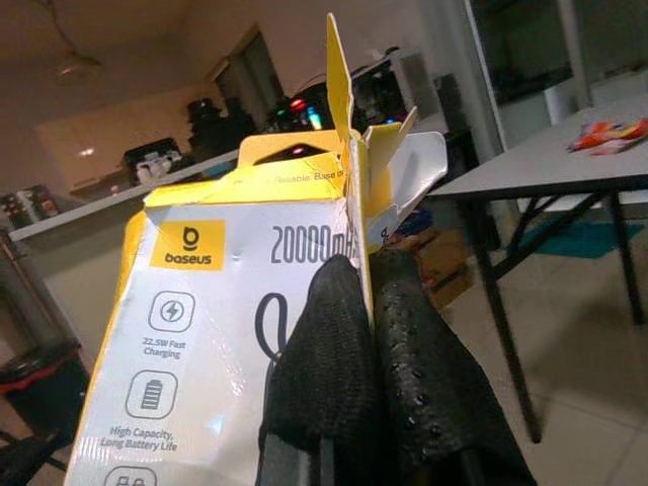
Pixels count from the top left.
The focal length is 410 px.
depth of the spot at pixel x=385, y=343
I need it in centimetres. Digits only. 6.6
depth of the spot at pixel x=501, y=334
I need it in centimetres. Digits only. 95.5
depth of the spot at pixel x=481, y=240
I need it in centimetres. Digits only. 92.7
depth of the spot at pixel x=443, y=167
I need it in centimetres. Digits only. 13.5
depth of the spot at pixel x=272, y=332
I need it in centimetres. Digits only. 12.3
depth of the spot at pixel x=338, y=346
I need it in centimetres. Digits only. 6.5
